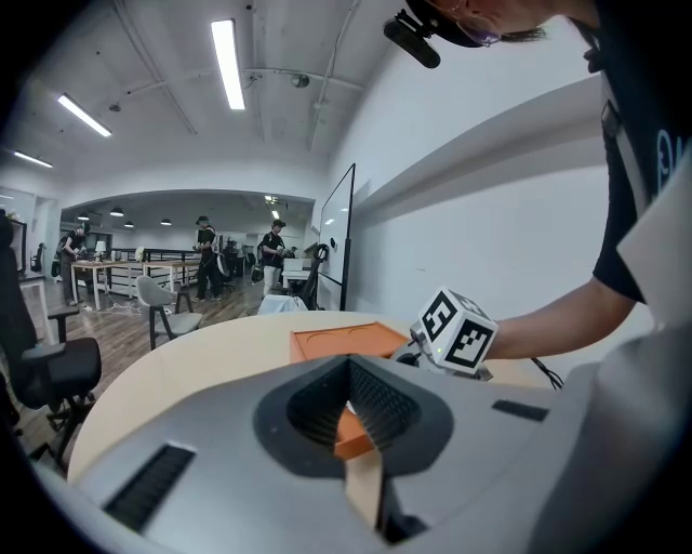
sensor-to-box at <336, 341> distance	33.6 cm
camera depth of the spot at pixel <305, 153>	264.6 cm
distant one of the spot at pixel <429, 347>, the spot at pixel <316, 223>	The spot at pixel <316, 223>
